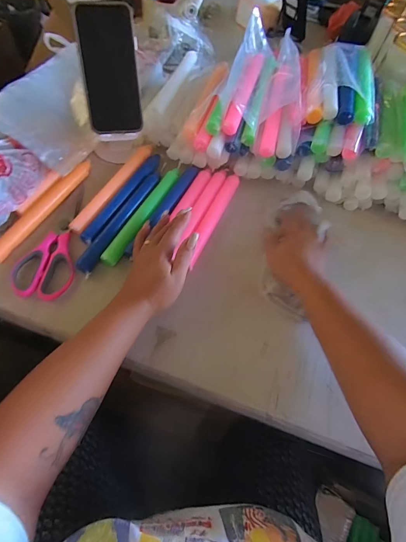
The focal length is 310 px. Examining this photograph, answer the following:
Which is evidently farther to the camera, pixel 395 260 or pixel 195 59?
pixel 195 59

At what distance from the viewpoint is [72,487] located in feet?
1.43

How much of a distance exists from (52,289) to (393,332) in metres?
0.47

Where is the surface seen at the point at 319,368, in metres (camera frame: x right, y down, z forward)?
(0.144, 0.121, 0.382)

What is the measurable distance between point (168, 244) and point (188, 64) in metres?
0.41

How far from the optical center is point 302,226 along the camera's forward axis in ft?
1.51

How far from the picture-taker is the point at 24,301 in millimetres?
392

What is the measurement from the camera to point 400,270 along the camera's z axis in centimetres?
46.4

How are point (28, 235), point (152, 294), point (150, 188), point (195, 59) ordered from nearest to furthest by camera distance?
point (152, 294)
point (28, 235)
point (150, 188)
point (195, 59)

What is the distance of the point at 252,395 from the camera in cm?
37.5

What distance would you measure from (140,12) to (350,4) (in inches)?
21.82

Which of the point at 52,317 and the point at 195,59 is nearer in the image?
the point at 52,317

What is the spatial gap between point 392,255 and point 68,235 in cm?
48.7

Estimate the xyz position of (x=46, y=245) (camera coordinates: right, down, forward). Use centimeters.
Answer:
(-22.2, -3.5, 42.9)

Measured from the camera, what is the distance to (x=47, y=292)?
39.6 cm

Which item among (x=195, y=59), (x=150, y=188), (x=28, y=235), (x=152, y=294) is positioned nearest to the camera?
(x=152, y=294)

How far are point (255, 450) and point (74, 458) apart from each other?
295 mm

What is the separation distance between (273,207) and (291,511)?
0.45m

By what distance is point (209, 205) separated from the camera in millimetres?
490

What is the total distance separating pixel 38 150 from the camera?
453mm

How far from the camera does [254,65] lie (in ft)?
1.79

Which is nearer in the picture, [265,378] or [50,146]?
[265,378]

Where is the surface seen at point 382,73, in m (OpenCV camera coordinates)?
(0.334, -0.366, 0.588)
